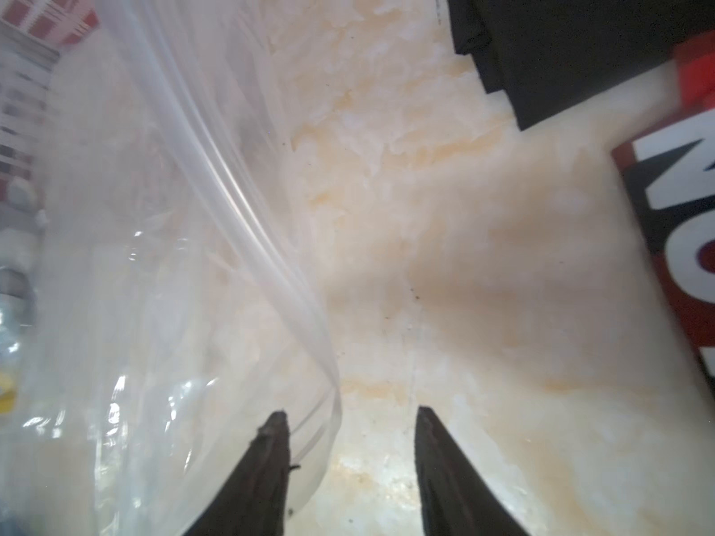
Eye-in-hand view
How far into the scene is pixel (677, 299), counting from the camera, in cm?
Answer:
Looks like 12.7 centimetres.
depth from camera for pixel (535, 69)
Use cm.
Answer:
About 15.8 centimetres from the camera.
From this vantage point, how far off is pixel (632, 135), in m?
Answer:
It's 0.149 metres away.
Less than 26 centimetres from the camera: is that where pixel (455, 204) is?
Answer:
Yep
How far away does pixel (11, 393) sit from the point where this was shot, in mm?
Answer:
Its depth is about 454 millimetres.
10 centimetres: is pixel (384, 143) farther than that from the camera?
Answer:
Yep
